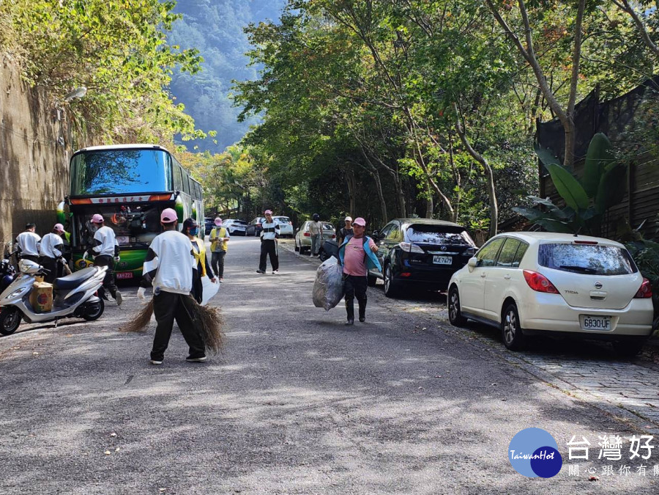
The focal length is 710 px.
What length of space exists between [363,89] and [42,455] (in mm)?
19383

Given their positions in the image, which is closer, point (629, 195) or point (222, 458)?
point (222, 458)

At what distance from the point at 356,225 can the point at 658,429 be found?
6157 millimetres

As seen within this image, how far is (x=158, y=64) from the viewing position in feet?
73.7

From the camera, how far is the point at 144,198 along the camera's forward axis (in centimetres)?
1619

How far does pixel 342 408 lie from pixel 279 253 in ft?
87.0

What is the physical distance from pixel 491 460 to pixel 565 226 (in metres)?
8.42

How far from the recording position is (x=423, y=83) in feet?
56.2

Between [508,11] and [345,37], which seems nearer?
[508,11]

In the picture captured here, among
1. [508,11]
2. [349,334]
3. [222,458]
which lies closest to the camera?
[222,458]

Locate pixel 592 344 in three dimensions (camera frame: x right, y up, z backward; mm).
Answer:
(3585, -1319, -9957)

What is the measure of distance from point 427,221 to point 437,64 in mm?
3204

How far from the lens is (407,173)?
23.6 metres

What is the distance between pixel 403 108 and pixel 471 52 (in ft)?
18.5

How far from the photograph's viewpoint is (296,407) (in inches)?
237

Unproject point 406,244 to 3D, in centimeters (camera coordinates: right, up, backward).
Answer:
(156, 6, -1460)

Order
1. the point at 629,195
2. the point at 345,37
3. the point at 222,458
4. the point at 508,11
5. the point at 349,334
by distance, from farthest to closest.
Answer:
the point at 345,37 → the point at 508,11 → the point at 629,195 → the point at 349,334 → the point at 222,458

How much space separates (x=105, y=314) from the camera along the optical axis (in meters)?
12.3

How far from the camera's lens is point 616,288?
28.1 ft

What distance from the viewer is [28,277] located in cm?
1030

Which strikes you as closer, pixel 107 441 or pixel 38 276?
pixel 107 441

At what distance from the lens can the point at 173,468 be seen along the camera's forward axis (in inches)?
176

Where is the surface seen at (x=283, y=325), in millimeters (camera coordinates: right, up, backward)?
(-693, -1171, -10744)
